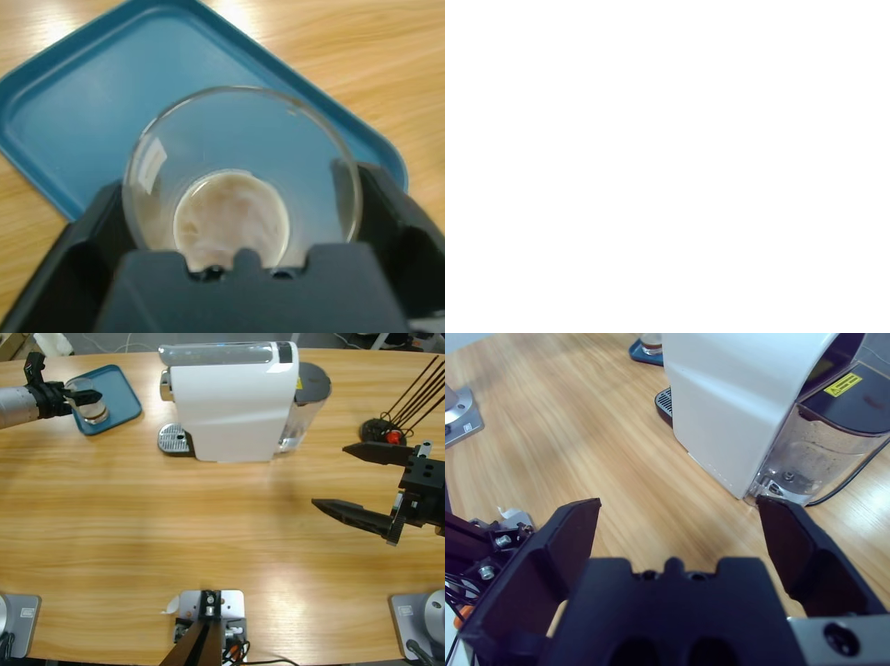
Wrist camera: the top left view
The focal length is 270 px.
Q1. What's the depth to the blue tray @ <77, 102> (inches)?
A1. Depth: 8 inches.

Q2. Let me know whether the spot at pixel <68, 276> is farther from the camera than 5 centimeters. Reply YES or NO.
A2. YES

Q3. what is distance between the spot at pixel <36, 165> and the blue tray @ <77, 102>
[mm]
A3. Just about 49 millimeters.

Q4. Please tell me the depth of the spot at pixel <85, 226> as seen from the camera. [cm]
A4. It's roughly 8 centimeters from the lens.

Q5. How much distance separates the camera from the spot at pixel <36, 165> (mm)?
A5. 171 millimeters from the camera.

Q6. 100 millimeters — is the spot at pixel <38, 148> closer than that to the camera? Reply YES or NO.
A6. NO

